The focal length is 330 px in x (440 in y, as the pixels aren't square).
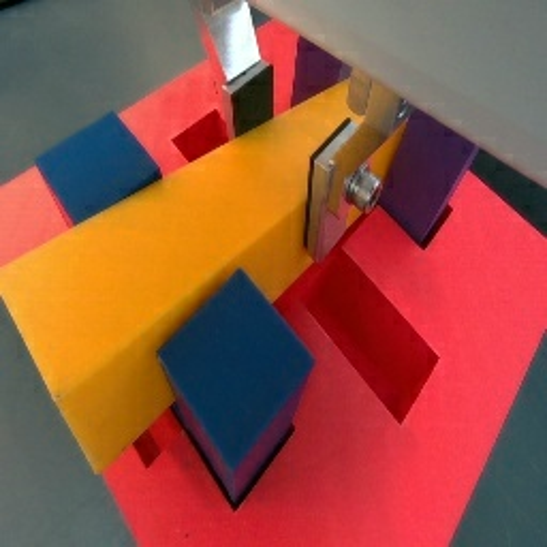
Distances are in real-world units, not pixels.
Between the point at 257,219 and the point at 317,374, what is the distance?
0.065 metres

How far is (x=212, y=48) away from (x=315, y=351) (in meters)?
0.102

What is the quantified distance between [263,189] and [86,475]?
0.147 metres

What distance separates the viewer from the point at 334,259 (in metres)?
0.184

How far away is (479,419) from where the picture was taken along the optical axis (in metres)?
0.145

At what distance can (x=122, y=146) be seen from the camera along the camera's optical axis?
11.4 centimetres

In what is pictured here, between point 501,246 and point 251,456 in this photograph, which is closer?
point 251,456

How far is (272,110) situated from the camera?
14.6 cm

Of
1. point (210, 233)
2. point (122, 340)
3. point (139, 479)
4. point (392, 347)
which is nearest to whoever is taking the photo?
point (122, 340)

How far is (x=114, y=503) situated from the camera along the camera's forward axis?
0.168 metres

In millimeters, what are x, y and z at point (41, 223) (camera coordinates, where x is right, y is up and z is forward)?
(-112, 19, 163)

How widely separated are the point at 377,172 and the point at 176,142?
0.116m

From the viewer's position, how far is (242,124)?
14.1cm

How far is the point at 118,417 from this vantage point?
0.090 metres

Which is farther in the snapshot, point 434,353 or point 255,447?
point 434,353

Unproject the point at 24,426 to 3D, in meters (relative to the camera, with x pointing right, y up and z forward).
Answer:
(-0.130, -0.062, 0.177)

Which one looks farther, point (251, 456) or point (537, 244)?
point (537, 244)

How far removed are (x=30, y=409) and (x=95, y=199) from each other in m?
0.130

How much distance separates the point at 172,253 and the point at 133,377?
28 mm

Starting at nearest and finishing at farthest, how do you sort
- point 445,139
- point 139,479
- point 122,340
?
point 122,340, point 139,479, point 445,139

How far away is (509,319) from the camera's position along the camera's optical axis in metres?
0.167

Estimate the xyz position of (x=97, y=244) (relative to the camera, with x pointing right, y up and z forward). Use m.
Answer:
(-0.049, 0.006, 0.095)

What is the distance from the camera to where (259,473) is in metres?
0.128
